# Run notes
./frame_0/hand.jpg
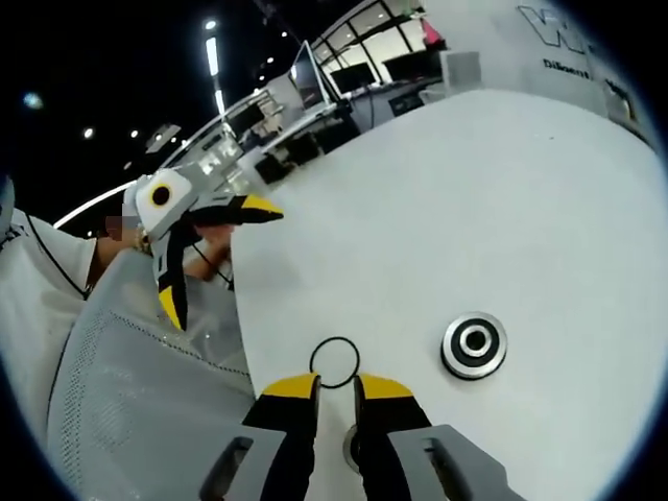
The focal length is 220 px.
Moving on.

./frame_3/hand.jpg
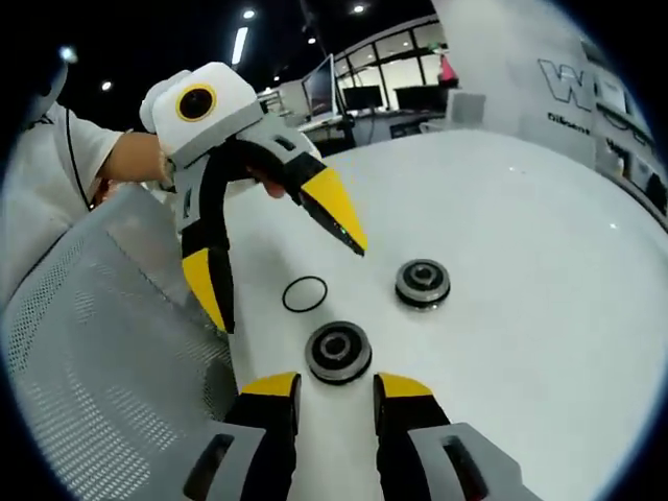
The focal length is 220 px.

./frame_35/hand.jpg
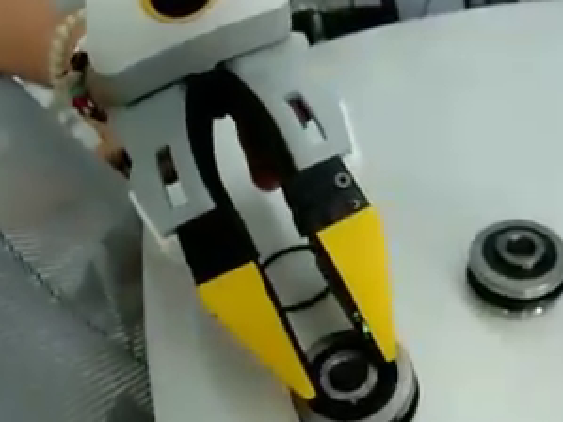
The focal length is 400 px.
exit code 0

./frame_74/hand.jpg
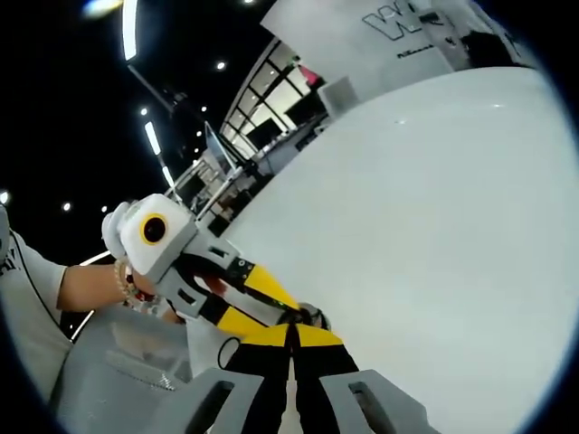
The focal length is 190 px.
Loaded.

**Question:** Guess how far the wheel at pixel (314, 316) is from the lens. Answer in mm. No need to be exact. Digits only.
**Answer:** 127

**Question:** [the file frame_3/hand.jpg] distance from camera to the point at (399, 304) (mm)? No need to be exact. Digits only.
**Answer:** 168

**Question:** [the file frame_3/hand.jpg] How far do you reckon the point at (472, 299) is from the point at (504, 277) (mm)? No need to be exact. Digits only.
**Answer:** 45

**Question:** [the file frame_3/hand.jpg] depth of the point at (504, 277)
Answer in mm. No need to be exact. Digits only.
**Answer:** 157

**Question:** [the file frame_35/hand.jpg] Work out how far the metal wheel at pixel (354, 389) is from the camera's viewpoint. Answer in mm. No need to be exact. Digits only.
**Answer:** 113

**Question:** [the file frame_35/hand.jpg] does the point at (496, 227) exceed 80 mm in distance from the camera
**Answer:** Yes

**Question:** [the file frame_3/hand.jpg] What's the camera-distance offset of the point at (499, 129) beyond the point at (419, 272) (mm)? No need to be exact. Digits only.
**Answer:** 1023

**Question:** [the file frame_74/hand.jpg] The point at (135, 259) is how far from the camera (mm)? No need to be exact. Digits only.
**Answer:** 123

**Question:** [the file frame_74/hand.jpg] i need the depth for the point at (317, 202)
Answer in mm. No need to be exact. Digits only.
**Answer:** 306

